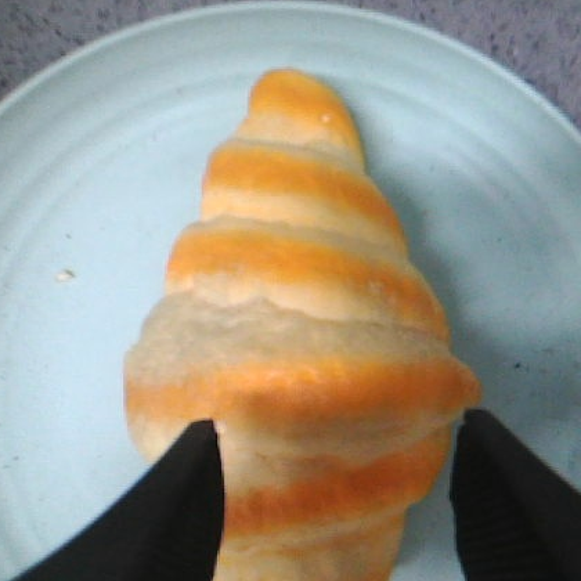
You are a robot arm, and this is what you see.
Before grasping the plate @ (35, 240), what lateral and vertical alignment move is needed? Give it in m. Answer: left: 0.090 metres; up: 0.012 metres
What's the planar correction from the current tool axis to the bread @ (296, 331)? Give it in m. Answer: left: 0.010 metres; up: 0.009 metres
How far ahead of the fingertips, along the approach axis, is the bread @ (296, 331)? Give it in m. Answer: 0.035 metres
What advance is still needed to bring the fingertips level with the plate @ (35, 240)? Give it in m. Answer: 0.095 metres
